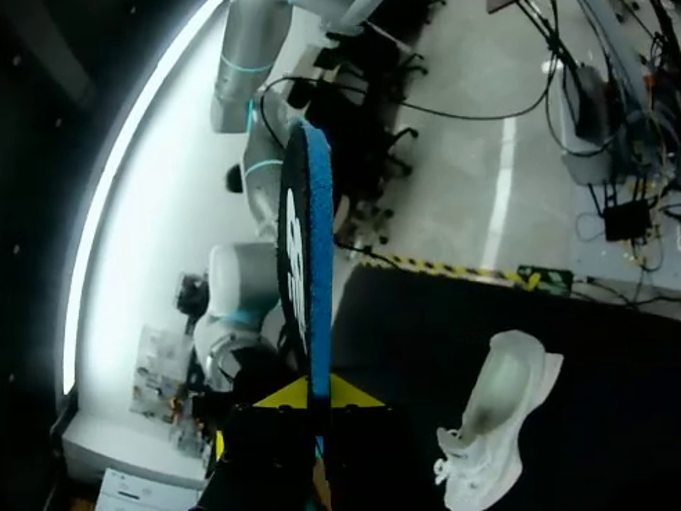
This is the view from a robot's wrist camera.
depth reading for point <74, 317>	1.9 metres
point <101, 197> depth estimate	2.0 metres
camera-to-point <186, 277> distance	2.5 metres
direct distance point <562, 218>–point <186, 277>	2.9 metres
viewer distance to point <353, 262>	2.7 metres
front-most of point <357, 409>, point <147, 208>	point <357, 409>
